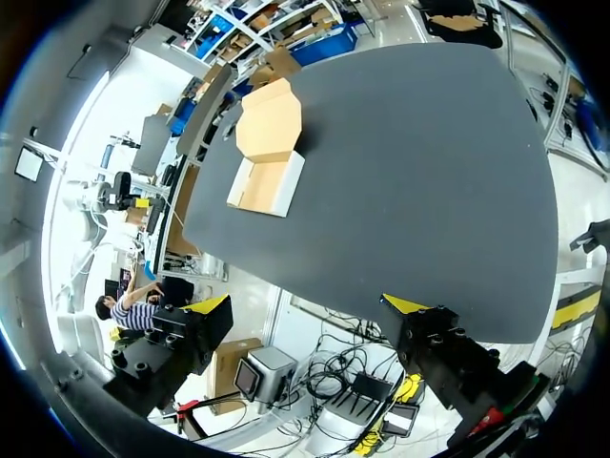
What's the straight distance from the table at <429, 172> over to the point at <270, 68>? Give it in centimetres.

231.2

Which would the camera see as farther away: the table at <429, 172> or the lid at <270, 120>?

lid

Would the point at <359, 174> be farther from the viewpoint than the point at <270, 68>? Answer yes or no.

No.

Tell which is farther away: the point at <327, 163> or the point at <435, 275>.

point at <327, 163>

